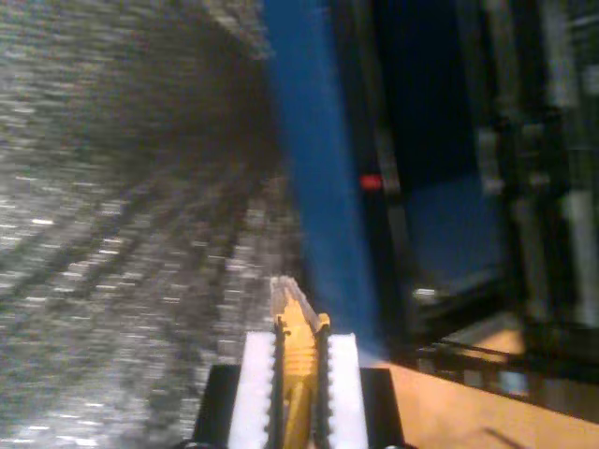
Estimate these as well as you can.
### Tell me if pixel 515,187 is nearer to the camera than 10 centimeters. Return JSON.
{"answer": false}

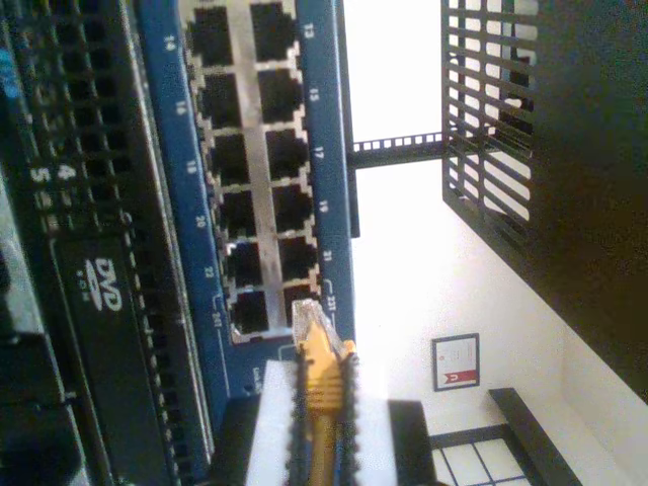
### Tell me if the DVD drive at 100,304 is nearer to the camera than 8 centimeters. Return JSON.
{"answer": false}

